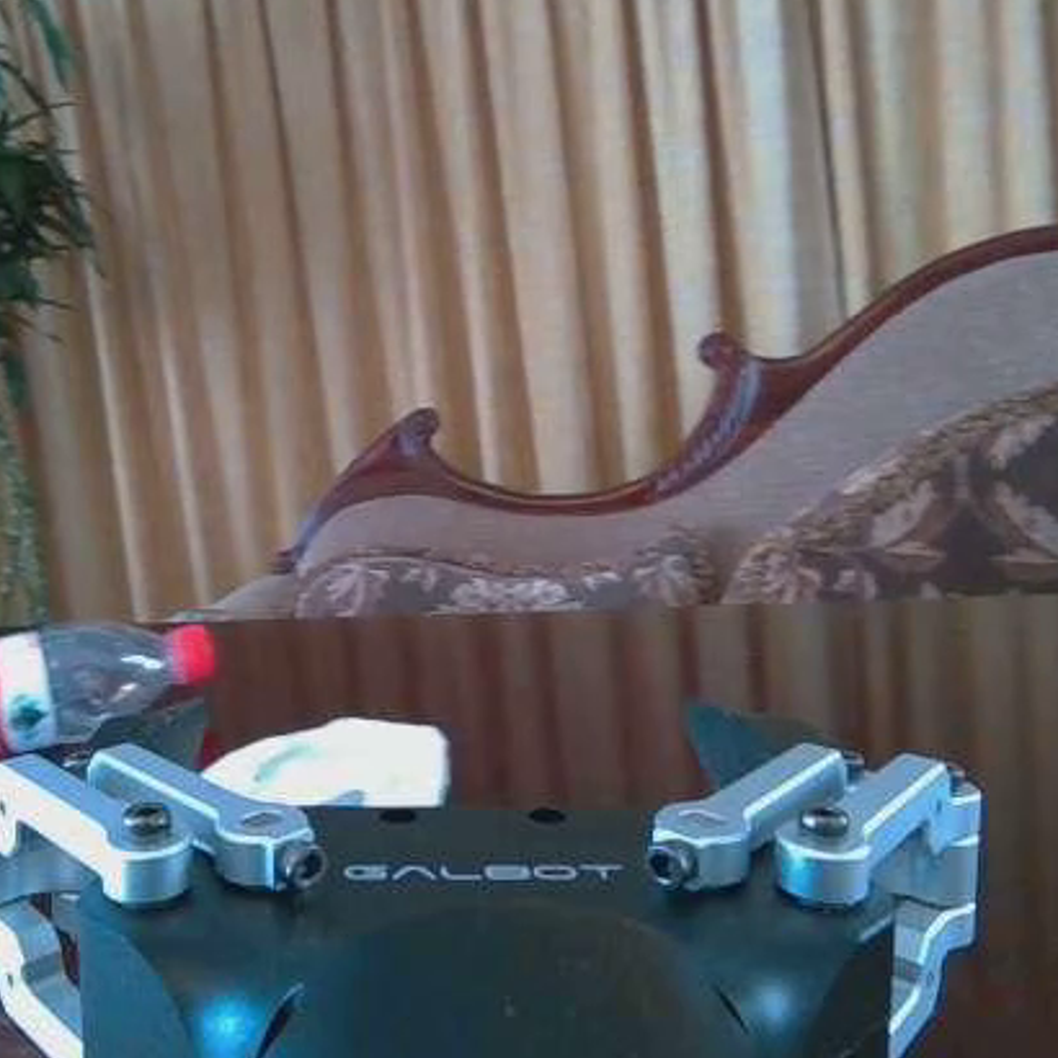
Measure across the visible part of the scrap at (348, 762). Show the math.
True size ≈ 9.0 cm
Edge pixels: (215, 762), (450, 762)
Size in pixels = 450 - 215 = 235 px
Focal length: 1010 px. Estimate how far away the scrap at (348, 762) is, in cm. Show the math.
Depth = focal length · true size / size in pixels = 1010 · 9.0 / 235 = 38.7 cm
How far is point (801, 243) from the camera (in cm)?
210.8
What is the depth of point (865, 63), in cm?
206.7
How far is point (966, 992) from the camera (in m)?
0.274
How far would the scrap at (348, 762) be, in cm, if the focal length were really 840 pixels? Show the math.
Depth = focal length · true size / size in pixels = 840 · 9.0 / 235 = 32.2 cm
